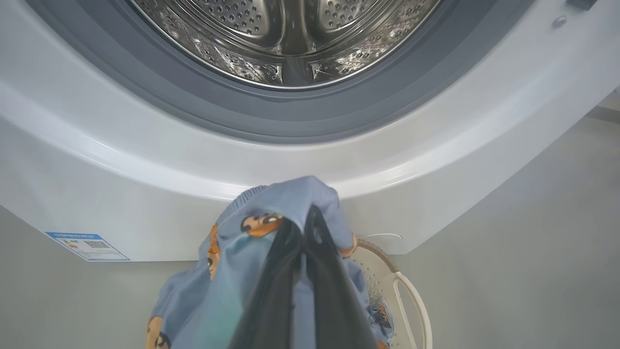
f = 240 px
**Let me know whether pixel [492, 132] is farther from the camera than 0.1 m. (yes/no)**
yes

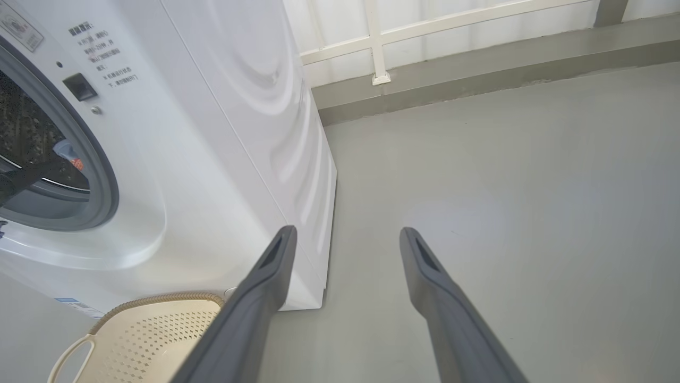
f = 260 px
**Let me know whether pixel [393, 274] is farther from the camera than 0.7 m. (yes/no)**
no

